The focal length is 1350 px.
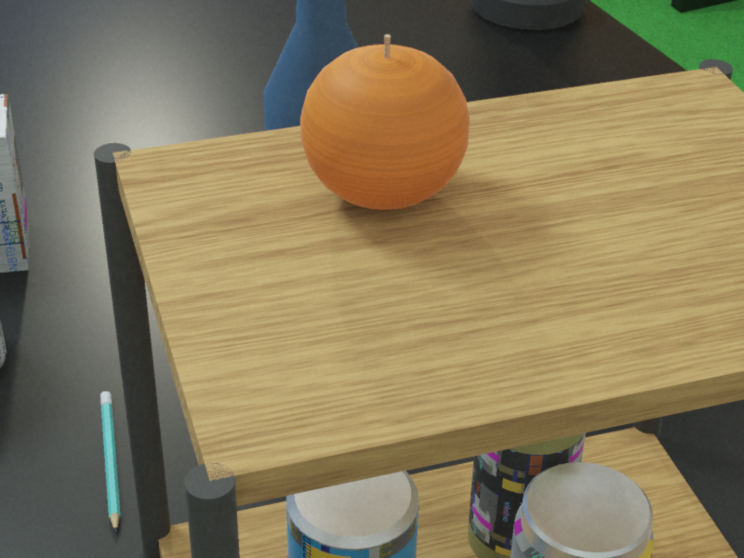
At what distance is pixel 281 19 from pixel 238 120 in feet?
0.67

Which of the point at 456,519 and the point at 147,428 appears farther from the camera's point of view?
the point at 456,519

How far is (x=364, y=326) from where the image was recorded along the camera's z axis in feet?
1.80

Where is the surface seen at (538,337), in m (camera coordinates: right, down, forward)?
(0.067, 0.023, 0.546)

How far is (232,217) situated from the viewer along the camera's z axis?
2.001 feet

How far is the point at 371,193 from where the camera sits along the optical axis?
0.59 meters

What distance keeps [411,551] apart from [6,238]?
481 millimetres

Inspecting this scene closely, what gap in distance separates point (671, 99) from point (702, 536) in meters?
0.28

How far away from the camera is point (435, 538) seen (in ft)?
2.65

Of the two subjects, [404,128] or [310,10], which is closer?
[404,128]

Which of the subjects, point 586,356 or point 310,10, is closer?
point 586,356

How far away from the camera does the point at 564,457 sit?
0.73 metres

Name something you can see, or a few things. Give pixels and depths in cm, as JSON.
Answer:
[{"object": "pencil", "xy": [110, 459], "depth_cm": 86.9}]

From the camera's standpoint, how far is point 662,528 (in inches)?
32.23

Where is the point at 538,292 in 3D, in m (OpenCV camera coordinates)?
(0.070, 0.006, 0.570)

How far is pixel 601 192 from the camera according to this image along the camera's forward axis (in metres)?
0.63

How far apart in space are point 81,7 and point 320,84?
2.879 ft

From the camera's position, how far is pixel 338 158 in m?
0.58
